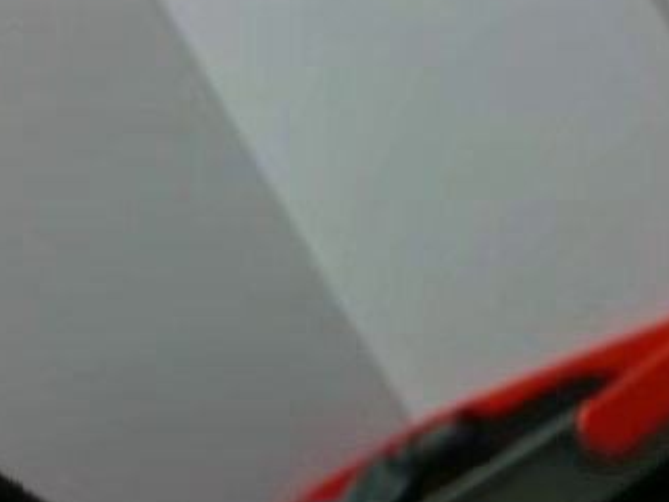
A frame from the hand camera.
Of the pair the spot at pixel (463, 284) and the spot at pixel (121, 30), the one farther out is the spot at pixel (121, 30).
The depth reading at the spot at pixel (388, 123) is seventy-eight centimetres.
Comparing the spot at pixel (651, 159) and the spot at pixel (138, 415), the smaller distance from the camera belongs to the spot at pixel (651, 159).
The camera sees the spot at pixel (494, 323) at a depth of seventy-eight centimetres.
